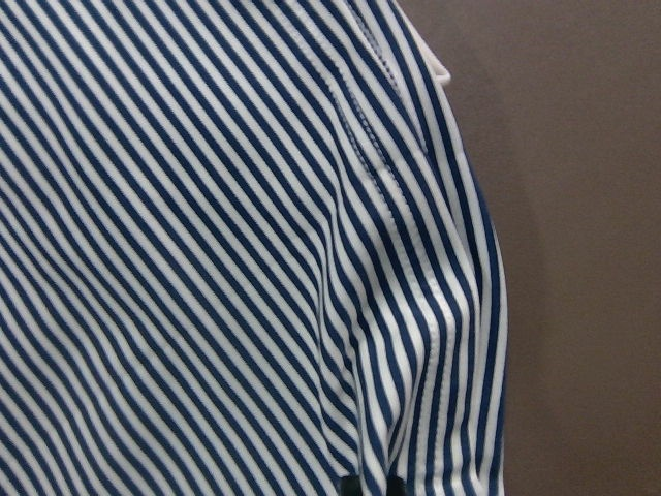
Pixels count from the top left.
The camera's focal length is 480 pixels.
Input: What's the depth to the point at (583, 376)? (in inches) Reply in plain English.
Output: Close to 6.8 inches.
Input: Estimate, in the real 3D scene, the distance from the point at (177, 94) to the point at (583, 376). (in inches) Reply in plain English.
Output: ~7.1 inches
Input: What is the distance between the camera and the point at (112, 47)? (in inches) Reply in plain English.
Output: 7.0 inches or so.
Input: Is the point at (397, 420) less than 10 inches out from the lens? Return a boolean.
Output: True
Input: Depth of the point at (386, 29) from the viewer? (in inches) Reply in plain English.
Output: Around 6.6 inches.
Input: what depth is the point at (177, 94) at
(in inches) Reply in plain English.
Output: Roughly 7.0 inches from the viewpoint.
